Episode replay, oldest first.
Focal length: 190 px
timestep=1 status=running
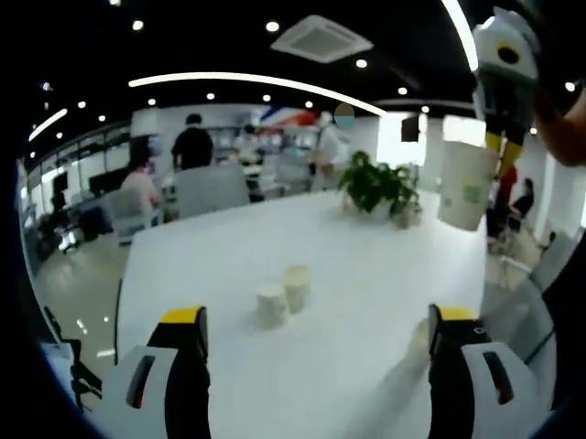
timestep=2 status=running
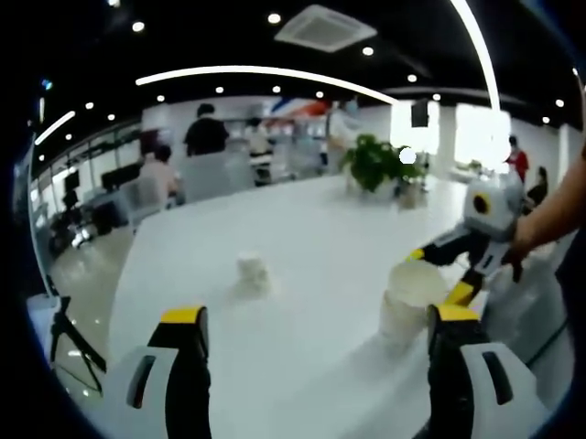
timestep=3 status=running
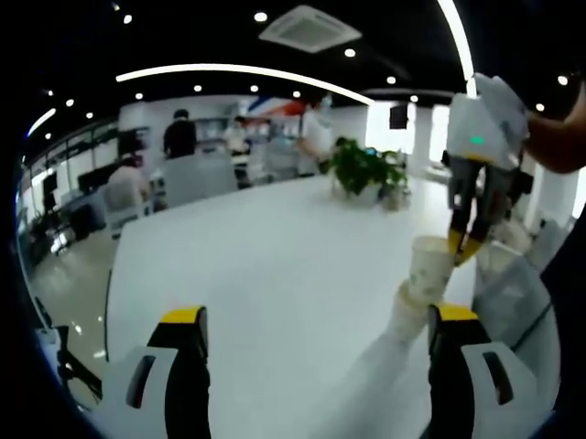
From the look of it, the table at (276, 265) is 0.468 m from the camera.
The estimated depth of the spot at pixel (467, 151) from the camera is 0.112 m.
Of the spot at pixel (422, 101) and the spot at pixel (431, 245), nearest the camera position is the spot at pixel (431, 245).
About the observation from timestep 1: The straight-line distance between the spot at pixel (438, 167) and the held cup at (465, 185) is 5.510 m.
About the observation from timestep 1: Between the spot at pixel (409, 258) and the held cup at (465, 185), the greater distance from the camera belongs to the spot at pixel (409, 258).
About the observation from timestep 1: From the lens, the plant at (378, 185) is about 0.787 m away.
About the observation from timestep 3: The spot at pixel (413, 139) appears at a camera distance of 4.675 m.
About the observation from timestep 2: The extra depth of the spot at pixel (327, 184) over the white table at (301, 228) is 0.575 m.
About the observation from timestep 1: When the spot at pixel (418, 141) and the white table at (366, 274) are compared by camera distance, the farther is the spot at pixel (418, 141).
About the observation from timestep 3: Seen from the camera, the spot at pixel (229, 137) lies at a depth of 3.462 m.
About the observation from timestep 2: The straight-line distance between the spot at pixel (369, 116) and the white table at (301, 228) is 6.479 m.
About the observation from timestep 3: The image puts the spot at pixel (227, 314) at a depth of 0.315 m.
